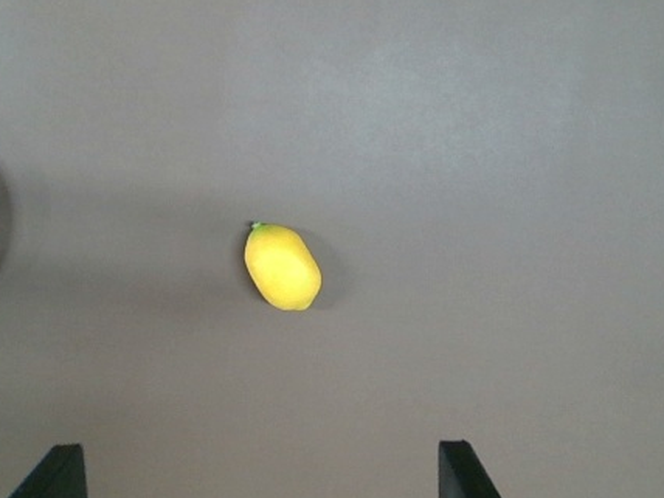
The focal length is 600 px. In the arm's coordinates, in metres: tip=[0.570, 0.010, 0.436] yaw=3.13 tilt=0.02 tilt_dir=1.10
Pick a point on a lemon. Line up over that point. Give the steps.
Lemon: at (284, 269)
Going straight down, the gripper lands at: (290, 243)
Error right in the image ≈ -0.005 m
Error up in the image ≈ -0.022 m
Image right, in the arm's axes = (cos(yaw), sin(yaw)) = (cos(3.13), sin(3.13)) = (-1.000, 0.012)
Image up, in the arm's axes = (-sin(yaw), cos(yaw)) = (-0.012, -1.000)
Move = error right * image right + error up * image up = -0.005 * (-1.000, 0.012) + (-0.022) * (-0.012, -1.000) = (0.005, 0.022) m
Goal = tip + move = (0.570, 0.010) + (0.005, 0.022) = (0.575, 0.032) m
Length of the move = sqrt(0.005^2 + 0.022^2) = 0.023 m
Lined up before the move (within 0.02 m)? 0.023 >= 0.02, so no
